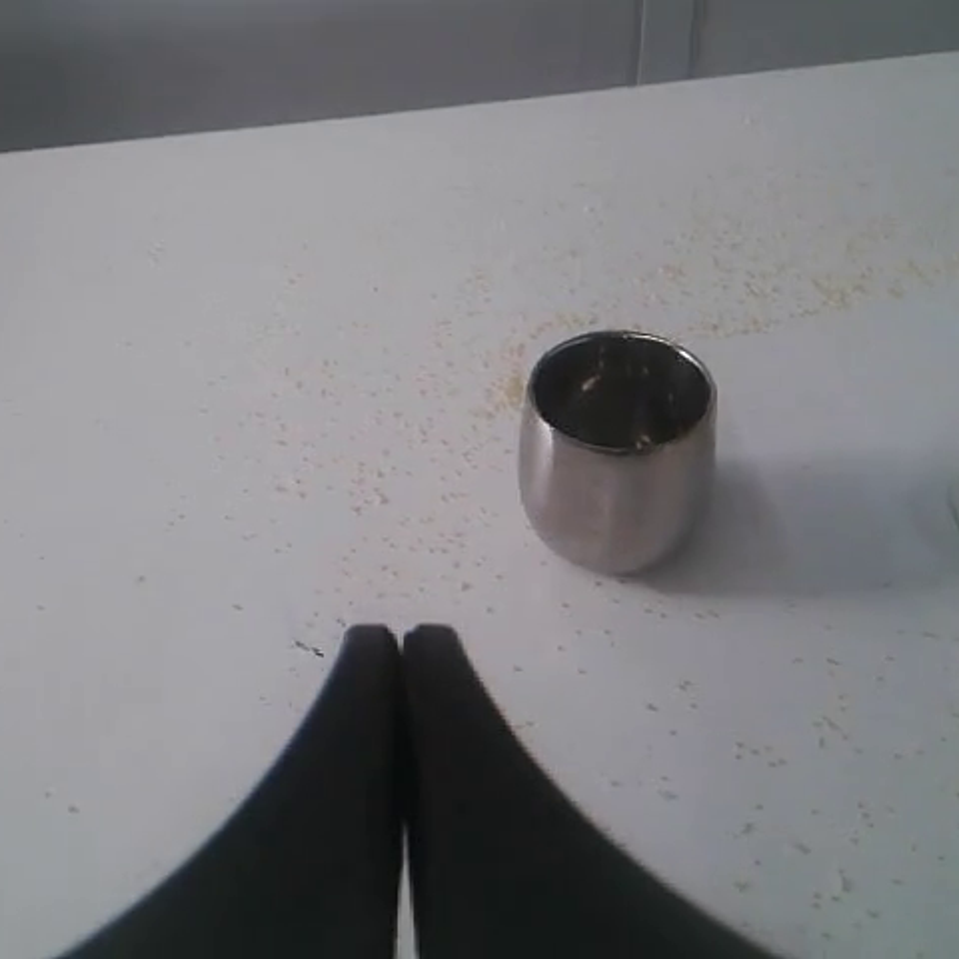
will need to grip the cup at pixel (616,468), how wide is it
6.9 cm

